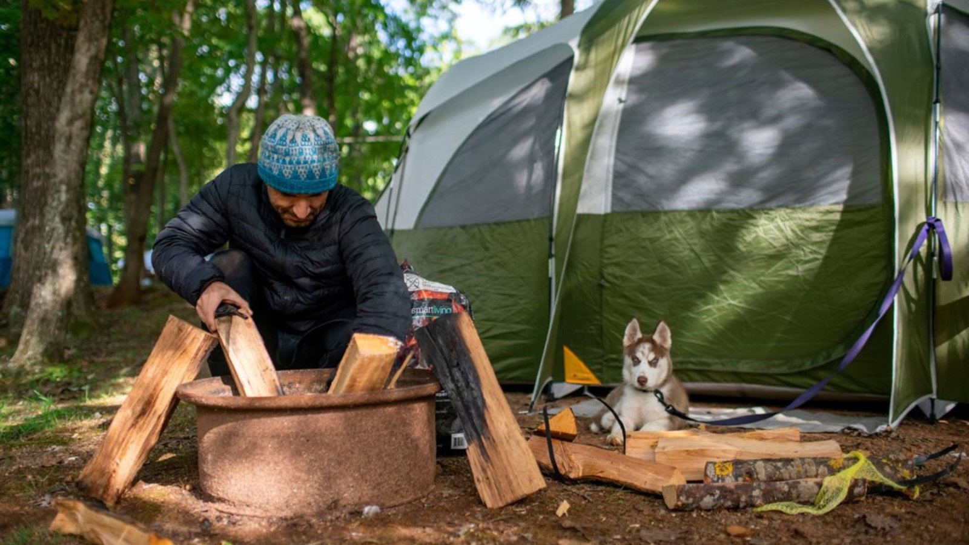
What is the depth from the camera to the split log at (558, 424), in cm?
305.7
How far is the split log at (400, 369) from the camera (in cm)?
274.0
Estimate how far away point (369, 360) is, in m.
2.502
